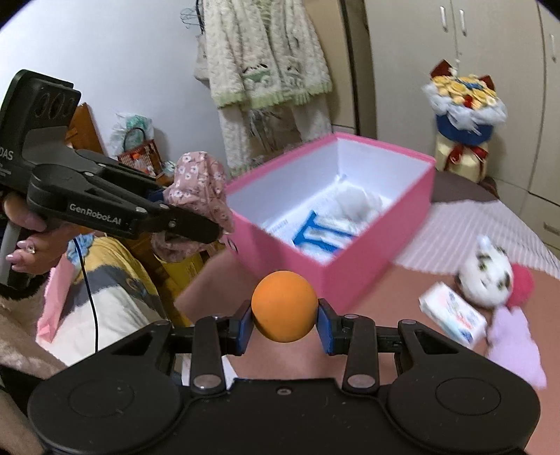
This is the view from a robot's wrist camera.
> the depth at the pink box? Give it in meters.
Looks like 0.398 metres.
> I'd like to know the width of the orange ball. Give it in meters.
Something like 0.033 metres.
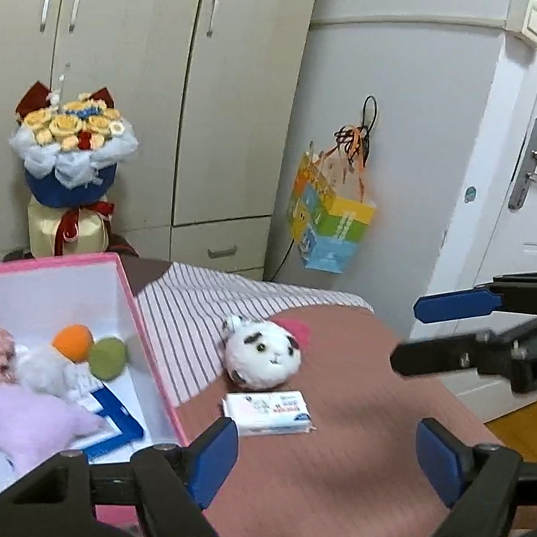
> the depth at the pink box? Give it in meters.
Looks like 0.384 metres.
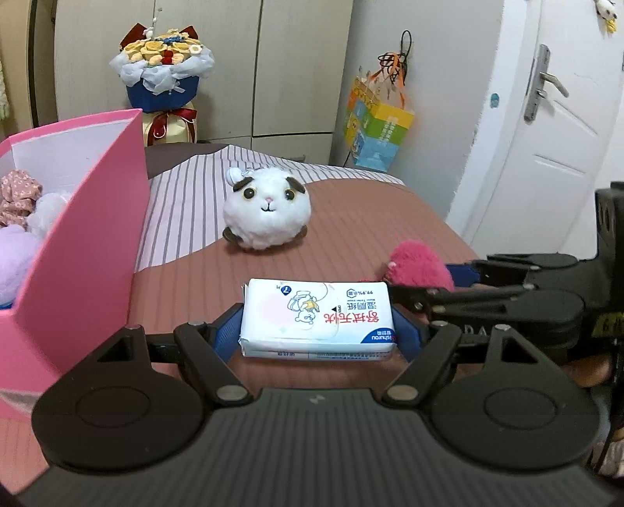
> the depth at the tissue pack? Give it in meters.
Looks like 0.137 metres.
